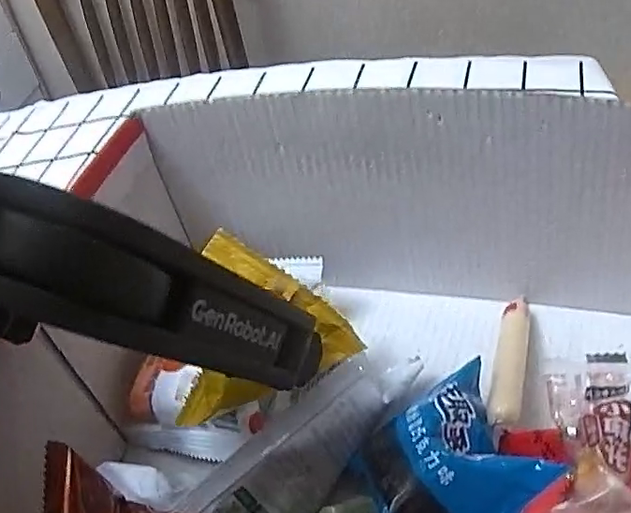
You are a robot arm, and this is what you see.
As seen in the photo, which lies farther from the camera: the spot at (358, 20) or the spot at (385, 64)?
The spot at (358, 20).
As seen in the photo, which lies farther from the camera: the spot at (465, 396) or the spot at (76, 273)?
The spot at (465, 396).
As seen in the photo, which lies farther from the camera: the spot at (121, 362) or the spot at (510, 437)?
The spot at (121, 362).
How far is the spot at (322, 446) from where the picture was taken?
About 22.9 cm.
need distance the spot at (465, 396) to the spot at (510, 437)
About 2.0 cm.
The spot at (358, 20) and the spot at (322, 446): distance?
About 103.3 cm.
